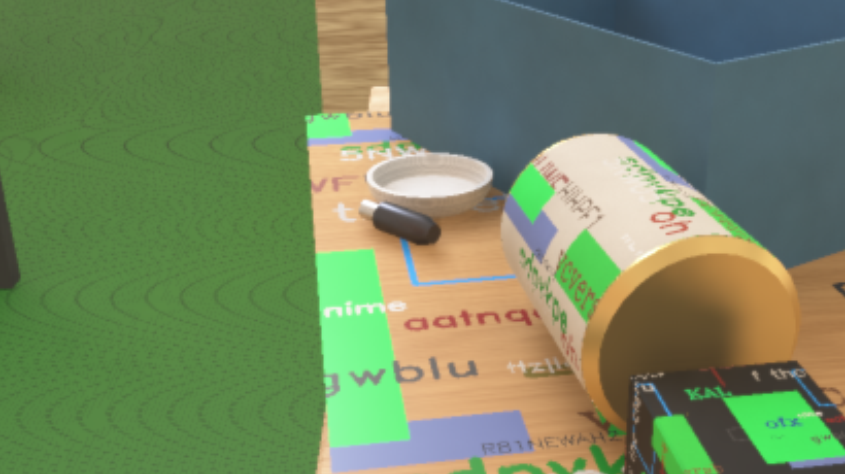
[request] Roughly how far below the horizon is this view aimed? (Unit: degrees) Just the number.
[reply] 24
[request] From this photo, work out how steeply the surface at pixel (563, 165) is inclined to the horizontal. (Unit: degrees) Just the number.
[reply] 29
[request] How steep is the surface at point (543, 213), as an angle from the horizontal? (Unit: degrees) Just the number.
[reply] 55
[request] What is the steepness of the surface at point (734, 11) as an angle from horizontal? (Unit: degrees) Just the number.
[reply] 90
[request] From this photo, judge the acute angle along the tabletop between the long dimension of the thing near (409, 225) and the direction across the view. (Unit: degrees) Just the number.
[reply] 45
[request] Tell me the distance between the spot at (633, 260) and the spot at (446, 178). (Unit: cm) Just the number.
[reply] 25.8
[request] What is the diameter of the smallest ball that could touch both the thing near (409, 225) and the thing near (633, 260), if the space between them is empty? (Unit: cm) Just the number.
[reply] 6.8
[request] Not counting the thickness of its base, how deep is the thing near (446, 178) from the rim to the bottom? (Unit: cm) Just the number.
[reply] 1.1
